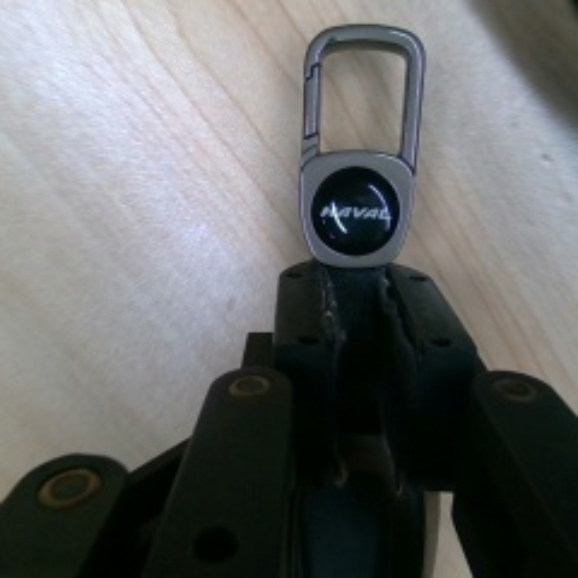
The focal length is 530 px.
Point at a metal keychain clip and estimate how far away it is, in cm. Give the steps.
Pixel: (355, 181)
Edges: (303, 143), (414, 148)
Size in the image = √((414 − 303)² + (148 − 143)²) = 111 px
Actual size ≈ 1.7 cm
Distance = focal length × actual size ÷ size in the image = 530 × 1.7 ÷ 111 = 8.1 cm
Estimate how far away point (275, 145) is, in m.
0.107
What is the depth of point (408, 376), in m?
0.076
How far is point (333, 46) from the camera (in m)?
0.078
